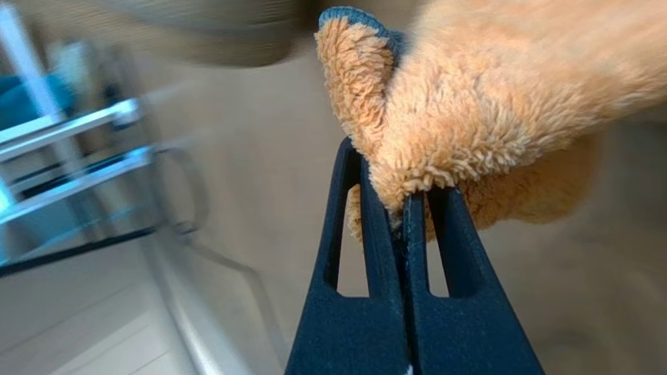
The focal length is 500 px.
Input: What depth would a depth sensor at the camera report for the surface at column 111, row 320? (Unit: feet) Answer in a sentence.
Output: Seen from the camera, the surface at column 111, row 320 lies at a depth of 7.4 feet.
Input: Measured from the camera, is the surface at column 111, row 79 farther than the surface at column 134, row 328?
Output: no
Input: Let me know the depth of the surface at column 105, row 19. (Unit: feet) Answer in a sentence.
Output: The camera sees the surface at column 105, row 19 at a depth of 0.9 feet.
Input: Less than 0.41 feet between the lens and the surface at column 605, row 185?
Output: no
